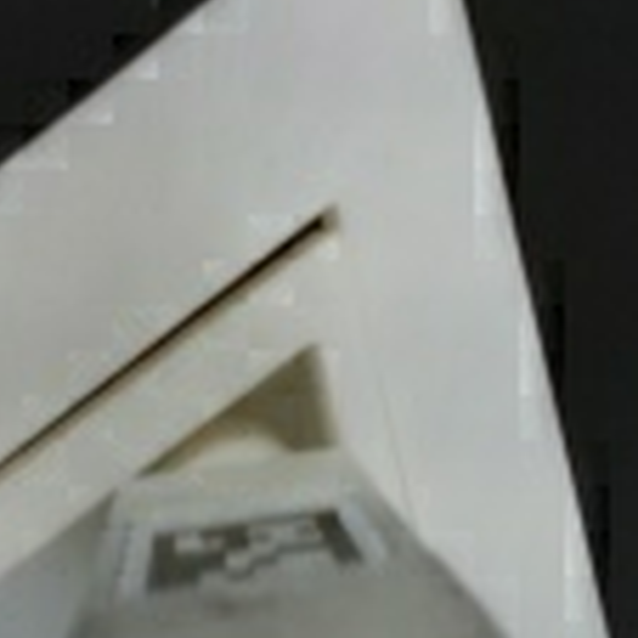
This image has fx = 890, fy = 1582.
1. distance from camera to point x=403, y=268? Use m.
Around 0.123 m.
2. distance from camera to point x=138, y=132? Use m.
Around 0.119 m.
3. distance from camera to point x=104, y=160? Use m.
Around 0.118 m.
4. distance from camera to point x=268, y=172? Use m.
Around 0.121 m.
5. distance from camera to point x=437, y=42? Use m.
Around 0.123 m.
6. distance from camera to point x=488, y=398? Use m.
Around 0.124 m.
